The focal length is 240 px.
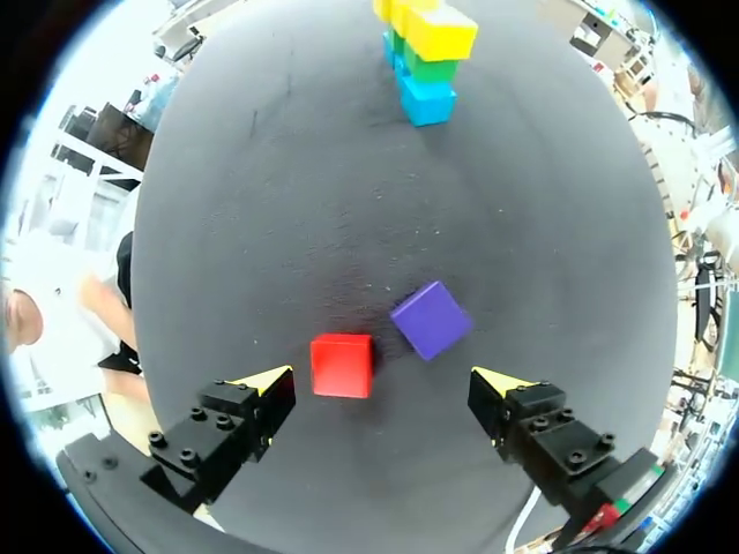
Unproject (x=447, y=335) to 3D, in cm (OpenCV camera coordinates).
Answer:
(3.4, 2.7, 11.8)

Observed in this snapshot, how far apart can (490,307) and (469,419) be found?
0.080 metres

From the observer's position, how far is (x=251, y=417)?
64 mm

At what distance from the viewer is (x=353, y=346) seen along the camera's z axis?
12.2cm

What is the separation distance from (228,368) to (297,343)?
0.067 m

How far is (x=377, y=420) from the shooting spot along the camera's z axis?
0.475ft

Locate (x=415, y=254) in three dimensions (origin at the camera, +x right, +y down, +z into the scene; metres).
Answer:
(0.022, -0.017, 0.151)

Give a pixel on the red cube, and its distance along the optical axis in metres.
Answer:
[341, 364], 0.121 metres

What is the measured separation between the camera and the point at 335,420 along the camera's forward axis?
14.6cm

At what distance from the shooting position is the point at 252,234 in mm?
156

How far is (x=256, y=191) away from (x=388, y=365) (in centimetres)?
15.7

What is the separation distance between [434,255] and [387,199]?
4.8cm

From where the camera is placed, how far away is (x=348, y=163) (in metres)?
0.156

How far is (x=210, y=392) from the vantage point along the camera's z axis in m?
0.062

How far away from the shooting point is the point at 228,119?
0.165 metres

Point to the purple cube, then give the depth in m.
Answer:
[432,320], 0.119 m
